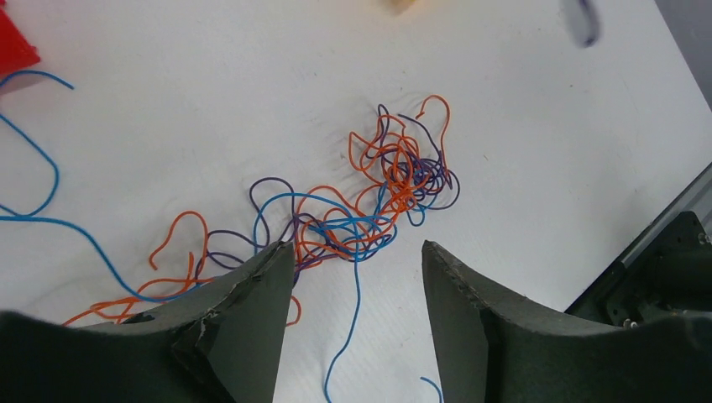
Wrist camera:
**Need to know if the spot at pixel [534, 249] is further from the camera than the spot at pixel [178, 323].**
yes

**distance from camera to the spot at pixel [629, 323]? Give it in inches.**
about 14.7 inches

**Of the spot at pixel [589, 300] and the spot at pixel [272, 366], is the latter farther from the camera?**
no

**How far are the spot at pixel [589, 300] and the spot at pixel [272, 366] from each other? Give it in inches.**
about 14.4 inches

**I'm trying to figure out if the spot at pixel [588, 46] or the spot at pixel [49, 260] is closer to the camera. Which?**
the spot at pixel [49, 260]

